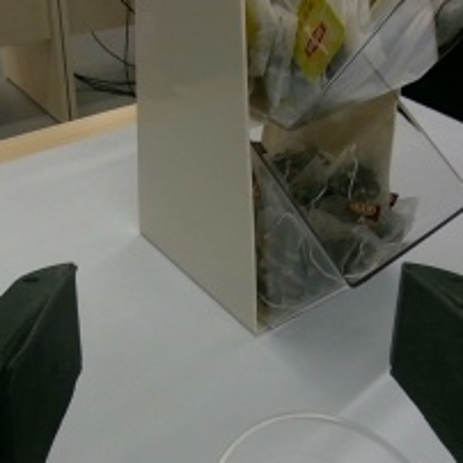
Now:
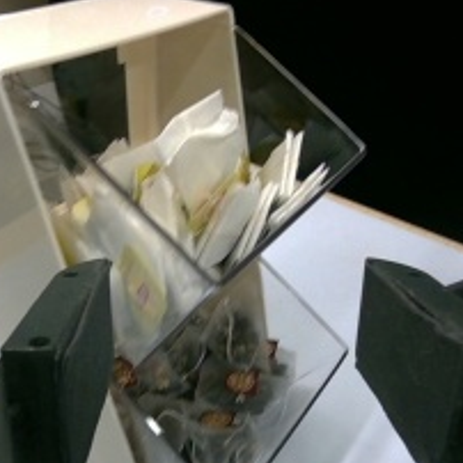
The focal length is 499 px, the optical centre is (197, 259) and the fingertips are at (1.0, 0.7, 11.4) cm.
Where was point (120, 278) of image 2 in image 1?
[296, 22]
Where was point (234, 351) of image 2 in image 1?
[355, 192]
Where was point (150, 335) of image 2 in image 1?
[313, 86]
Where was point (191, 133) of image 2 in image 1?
out of view
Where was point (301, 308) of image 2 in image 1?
[432, 156]
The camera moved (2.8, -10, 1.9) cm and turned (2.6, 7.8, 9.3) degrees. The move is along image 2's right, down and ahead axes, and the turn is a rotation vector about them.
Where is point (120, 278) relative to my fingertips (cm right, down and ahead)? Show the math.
Match in image 1: (296, 22)
Lens distortion: small
With the camera's turn undone = (296, 22) rotated by (-2.6, -7.8, -9.3) degrees = (190, 45)
Parallax in y = 45 − 278 = -233 px
Pixels from centre = 45 − 259 = -214 px
Depth = (focal length × move down − pixels from centre × move ahead) ÷ parallax = (499 × (-10) − (-214) × 1.9) ÷ (-233) = (-4990 − (-406.6)) ÷ (-233) = -4583.4 ÷ (-233) = 19.7 cm
Right of the camera = (x − centre x) × depth ÷ focal length = (120 − 197) × 19.7 ÷ 499 = -3.0 cm
Down from the camera = (y − centre y) × depth ÷ focal length = (278 − 259) × 19.7 ÷ 499 = 0.8 cm
From the fingertips = (right, down, depth) − fingertips = (-3.0, 0.8, 19.7) − (1.0, 0.7, 11.4) = (-4.0, 0.1, 8.3) cm
Between the fingers? no
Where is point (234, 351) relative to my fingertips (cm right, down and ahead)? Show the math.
Match in image 1: (355, 192)
Lens distortion: small
With the camera's turn undone = (355, 192) rotated by (-2.6, -7.8, -9.3) degrees = (272, 198)
Parallax in y = 198 − 351 = -153 px
Pixels from centre = 198 − 259 = -61 px
Depth = (focal length × move down − pixels from centre × move ahead) ÷ parallax = (499 × (-10) − (-61) × 1.9) ÷ (-153) = (-4990 − (-115.9)) ÷ (-153) = -4874.1 ÷ (-153) = 31.9 cm
Right of the camera = (x − centre x) × depth ÷ focal length = (234 − 197) × 31.9 ÷ 499 = 2.4 cm
Down from the camera = (y − centre y) × depth ÷ focal length = (351 − 259) × 31.9 ÷ 499 = 5.9 cm
From the fingertips = (right, down, depth) − fingertips = (2.4, 5.9, 31.9) − (1.0, 0.7, 11.4) = (1.4, 5.2, 20.5) cm
Between the fingers? no
